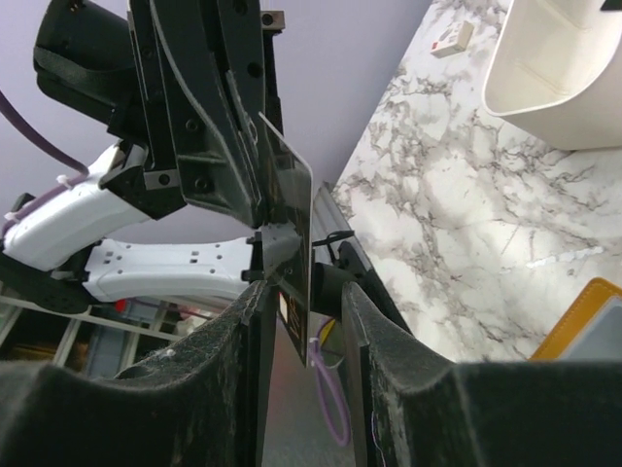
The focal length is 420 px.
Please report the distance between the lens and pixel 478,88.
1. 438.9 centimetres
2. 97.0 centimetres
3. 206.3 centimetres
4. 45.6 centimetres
4
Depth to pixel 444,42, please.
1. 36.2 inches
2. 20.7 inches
2
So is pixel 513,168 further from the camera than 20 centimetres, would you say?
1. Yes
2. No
1
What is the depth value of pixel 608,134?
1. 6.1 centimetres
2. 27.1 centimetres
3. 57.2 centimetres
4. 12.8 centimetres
2
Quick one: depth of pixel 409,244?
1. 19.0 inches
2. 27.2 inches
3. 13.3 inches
1
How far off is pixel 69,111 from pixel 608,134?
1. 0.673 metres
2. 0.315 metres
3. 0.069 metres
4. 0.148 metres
1
